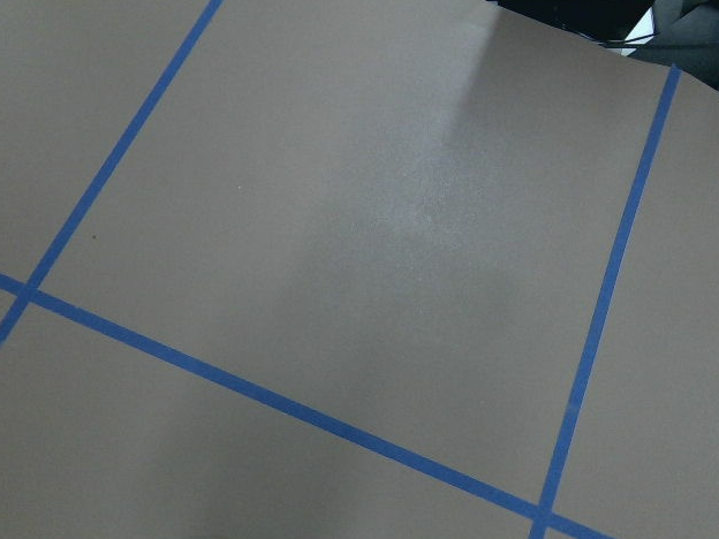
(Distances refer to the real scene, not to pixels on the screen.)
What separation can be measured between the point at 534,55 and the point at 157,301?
0.389 m

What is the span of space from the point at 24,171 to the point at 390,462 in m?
0.360

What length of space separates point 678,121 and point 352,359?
36.2cm

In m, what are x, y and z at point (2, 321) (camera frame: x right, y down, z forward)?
(-0.259, 0.038, 0.385)

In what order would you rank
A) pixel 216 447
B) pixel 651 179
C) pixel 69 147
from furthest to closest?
pixel 651 179 → pixel 69 147 → pixel 216 447

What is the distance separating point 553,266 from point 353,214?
167 millimetres

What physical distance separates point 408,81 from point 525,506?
0.354 meters

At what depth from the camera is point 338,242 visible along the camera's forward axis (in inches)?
16.58

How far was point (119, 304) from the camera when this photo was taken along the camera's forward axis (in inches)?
15.55

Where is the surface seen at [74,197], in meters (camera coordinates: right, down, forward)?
(-0.223, -0.056, 0.415)

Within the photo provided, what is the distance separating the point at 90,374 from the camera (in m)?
0.380

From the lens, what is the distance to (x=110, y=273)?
40.1 cm

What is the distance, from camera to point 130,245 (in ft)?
1.338

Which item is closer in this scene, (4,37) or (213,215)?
(213,215)

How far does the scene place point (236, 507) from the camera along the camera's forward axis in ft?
1.193

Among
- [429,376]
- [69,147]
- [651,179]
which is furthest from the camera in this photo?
[651,179]

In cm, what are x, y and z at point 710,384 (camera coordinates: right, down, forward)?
(27.2, 8.9, 41.1)

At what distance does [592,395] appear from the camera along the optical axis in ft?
1.319

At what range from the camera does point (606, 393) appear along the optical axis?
0.403m

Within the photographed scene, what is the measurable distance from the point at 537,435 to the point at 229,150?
0.327m

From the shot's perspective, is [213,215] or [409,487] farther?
[213,215]

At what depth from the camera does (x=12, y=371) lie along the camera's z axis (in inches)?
14.83

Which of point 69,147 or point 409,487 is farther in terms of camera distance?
point 69,147
